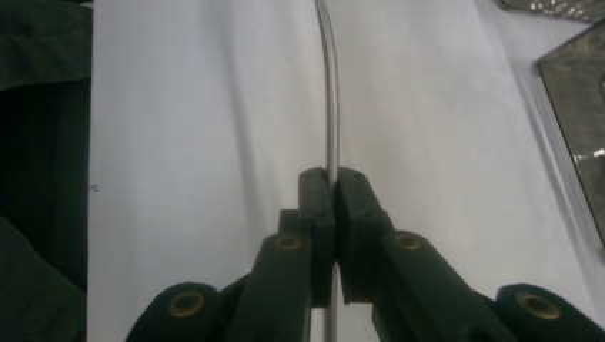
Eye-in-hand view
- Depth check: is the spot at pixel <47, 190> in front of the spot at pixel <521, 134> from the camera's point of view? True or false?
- true
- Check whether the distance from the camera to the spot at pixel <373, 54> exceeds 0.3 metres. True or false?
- false
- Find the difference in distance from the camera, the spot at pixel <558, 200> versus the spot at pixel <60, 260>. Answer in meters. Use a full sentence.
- The front-to-back separation from the spot at pixel <60, 260> back to the spot at pixel <558, 200> is 0.046 metres.
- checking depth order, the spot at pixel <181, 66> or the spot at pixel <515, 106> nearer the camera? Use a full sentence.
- Comparing the spot at pixel <181, 66> with the spot at pixel <515, 106>, the nearer to the camera is the spot at pixel <181, 66>.
